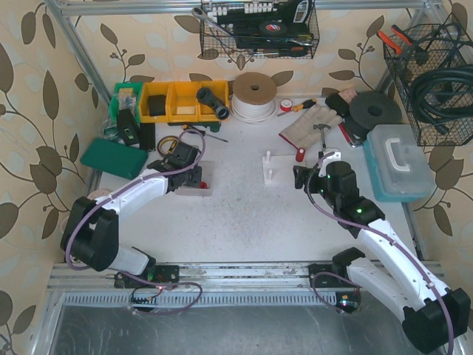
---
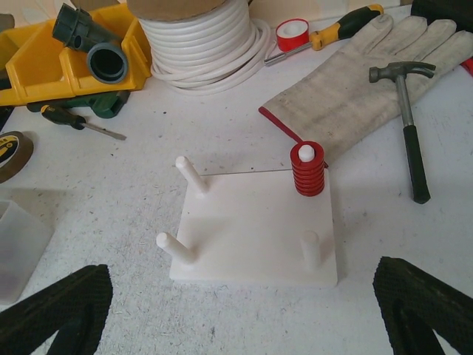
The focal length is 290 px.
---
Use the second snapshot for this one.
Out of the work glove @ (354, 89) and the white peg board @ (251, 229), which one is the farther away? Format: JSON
{"estimate": "work glove"}

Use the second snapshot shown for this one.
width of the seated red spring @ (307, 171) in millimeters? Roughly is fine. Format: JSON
{"estimate_mm": 29}

